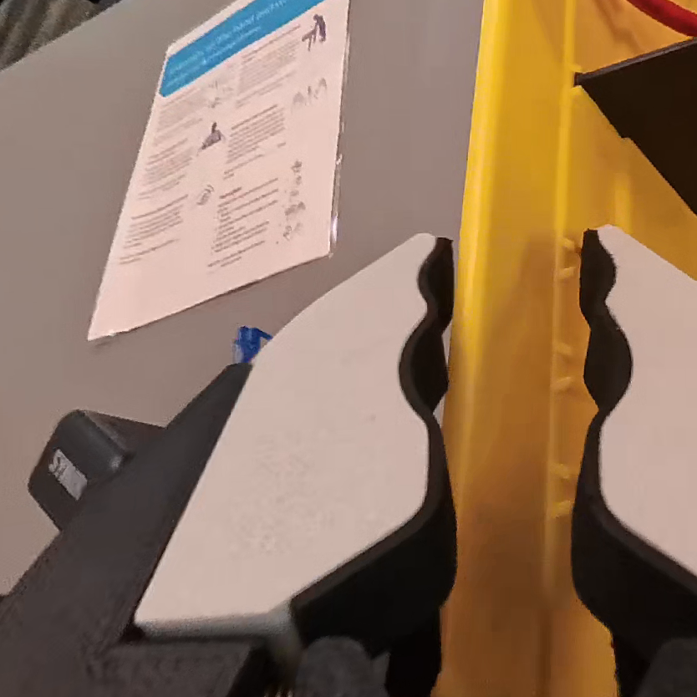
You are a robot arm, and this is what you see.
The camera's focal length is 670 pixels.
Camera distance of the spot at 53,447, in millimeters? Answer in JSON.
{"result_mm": 387}
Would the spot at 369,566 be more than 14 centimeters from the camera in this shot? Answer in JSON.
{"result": false}
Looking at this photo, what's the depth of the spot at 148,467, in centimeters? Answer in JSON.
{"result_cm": 8.7}
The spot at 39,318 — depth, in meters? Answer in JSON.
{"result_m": 0.601}
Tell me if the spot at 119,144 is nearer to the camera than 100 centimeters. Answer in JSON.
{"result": true}
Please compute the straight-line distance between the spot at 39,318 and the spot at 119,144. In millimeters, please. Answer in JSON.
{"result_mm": 156}
